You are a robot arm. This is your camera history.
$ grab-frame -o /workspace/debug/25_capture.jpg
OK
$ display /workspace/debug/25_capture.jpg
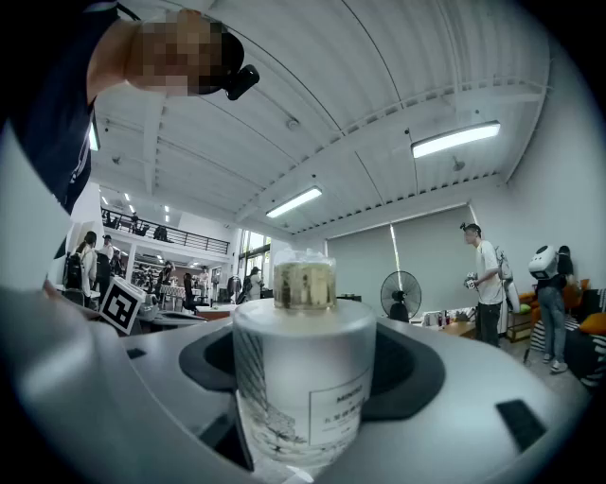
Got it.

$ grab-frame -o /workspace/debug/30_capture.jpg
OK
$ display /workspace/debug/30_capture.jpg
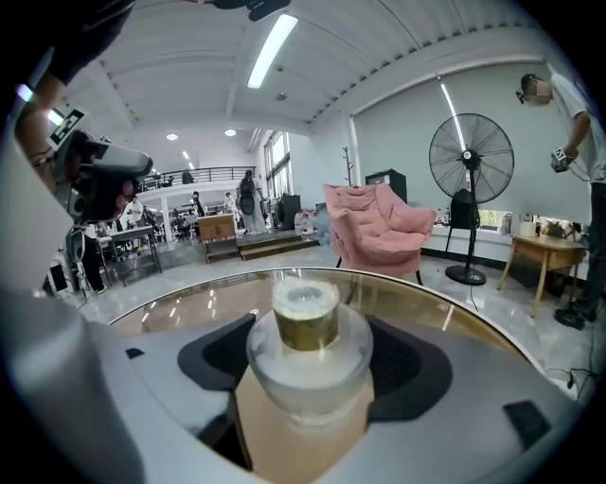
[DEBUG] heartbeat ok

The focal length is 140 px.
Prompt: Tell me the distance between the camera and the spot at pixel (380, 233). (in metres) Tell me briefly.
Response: The spot at pixel (380, 233) sits 1.05 m from the camera.

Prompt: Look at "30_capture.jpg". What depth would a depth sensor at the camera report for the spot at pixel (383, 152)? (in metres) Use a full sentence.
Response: Looking through the camera, the spot at pixel (383, 152) is about 2.03 m away.

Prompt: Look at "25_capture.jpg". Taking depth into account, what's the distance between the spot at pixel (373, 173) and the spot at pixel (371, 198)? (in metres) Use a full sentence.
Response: In the real scene, the spot at pixel (373, 173) and the spot at pixel (371, 198) are separated by 0.79 m, point to point.

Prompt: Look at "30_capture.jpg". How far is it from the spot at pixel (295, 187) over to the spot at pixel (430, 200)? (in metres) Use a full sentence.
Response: The distance of the spot at pixel (295, 187) from the spot at pixel (430, 200) is about 3.72 m.

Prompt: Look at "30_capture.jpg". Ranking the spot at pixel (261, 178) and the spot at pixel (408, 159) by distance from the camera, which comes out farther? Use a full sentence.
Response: Seen from the camera, of the spot at pixel (261, 178) and the spot at pixel (408, 159) the further one is the spot at pixel (261, 178).

